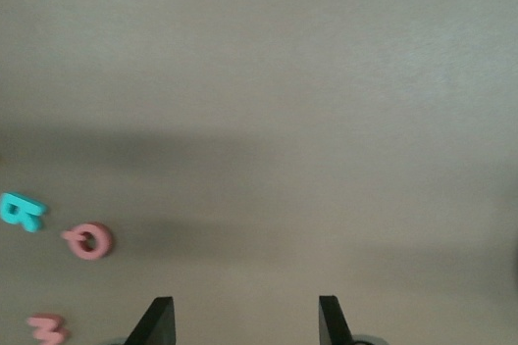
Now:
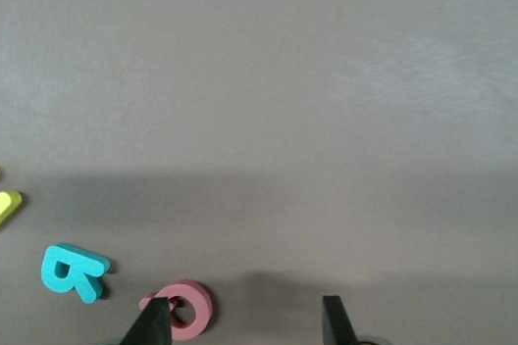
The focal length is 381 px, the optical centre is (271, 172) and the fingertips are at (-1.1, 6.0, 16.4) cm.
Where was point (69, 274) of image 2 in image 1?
[17, 212]
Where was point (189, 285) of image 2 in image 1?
[95, 225]
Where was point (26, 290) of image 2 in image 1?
out of view
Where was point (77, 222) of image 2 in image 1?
[31, 175]
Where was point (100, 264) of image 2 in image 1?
[39, 207]
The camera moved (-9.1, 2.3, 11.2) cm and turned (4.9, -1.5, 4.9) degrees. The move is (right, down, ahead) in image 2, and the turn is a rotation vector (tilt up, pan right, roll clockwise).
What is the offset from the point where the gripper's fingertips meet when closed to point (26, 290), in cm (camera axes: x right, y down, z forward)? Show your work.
In image 1: out of view, so can't triangulate
Depth ≈ 21.7 cm
Right of the camera ≈ -14.1 cm
Down from the camera ≈ 6.8 cm
From the fingertips = (right, down, depth) − fingertips = (-14.1, 6.8, 21.7) − (-1.1, 6.0, 16.4) = (-13.0, 0.8, 5.3) cm
Is that point where the fingertips would close? no
